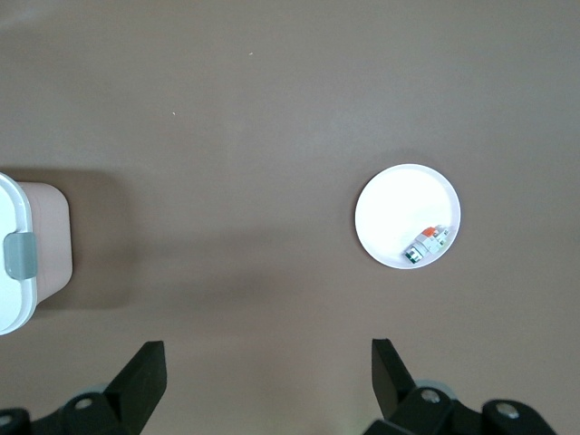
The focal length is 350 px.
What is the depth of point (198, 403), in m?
0.674
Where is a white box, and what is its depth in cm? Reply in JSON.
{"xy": [16, 299], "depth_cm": 48.3}
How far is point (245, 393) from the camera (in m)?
0.671
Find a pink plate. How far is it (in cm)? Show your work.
Position in the image: (390, 204)
Opposite edges: (354, 217), (460, 217)
Size in pixels = 460 − 354 = 106 px
Actual size ≈ 18.7 cm
Distance = focal length × actual size ÷ size in pixels = 350 × 18.7 ÷ 106 = 61.7 cm
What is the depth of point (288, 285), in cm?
64.3
